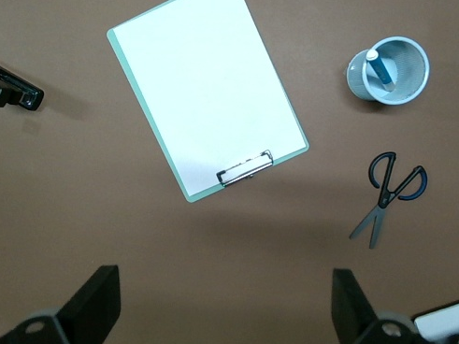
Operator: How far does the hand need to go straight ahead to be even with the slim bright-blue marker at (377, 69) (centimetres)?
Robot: 37.0
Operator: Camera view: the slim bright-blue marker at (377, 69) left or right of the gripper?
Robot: right
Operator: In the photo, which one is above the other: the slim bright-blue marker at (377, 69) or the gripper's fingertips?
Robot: the slim bright-blue marker at (377, 69)
